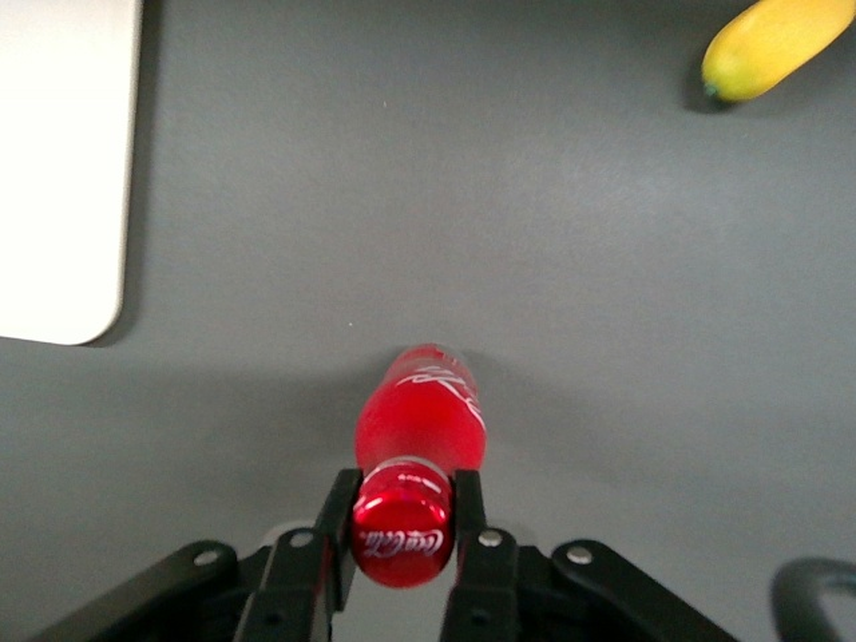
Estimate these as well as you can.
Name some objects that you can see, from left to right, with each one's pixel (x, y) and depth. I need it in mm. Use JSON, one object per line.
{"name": "white tray", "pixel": [68, 67], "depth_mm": 327}
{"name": "yellow squash", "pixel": [769, 40], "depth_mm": 279}

